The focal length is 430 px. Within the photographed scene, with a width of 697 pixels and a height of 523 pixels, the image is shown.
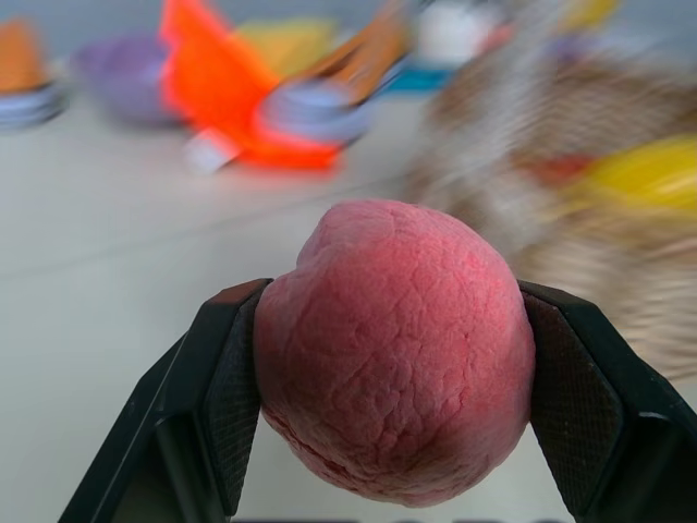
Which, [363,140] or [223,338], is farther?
[363,140]

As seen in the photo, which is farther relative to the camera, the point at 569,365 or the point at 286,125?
the point at 286,125

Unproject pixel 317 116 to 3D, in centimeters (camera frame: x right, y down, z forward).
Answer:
(-2.4, -11.6, 34.0)

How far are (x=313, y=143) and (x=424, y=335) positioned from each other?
0.980ft

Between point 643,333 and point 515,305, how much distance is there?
13.4cm

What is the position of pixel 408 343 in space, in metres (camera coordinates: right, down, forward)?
(0.010, 0.013, 0.070)

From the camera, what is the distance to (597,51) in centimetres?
27.0

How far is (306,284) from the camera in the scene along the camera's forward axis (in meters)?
0.08

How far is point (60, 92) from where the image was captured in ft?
1.30

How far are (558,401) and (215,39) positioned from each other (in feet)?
1.32

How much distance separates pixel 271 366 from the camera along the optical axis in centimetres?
7.7

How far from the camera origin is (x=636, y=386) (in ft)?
0.20

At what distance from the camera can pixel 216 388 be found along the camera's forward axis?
0.211ft

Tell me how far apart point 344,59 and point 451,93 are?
21.6 centimetres

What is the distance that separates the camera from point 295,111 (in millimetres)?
339

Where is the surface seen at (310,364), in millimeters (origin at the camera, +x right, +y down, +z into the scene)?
(-6, 17, 72)

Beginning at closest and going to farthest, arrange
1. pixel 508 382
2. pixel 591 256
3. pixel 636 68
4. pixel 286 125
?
pixel 508 382, pixel 591 256, pixel 636 68, pixel 286 125

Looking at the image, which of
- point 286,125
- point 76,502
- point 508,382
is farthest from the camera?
point 286,125

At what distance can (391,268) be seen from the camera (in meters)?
0.07

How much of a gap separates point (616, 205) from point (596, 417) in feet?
0.36

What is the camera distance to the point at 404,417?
6.9 centimetres

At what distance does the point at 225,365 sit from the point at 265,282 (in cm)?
3.0
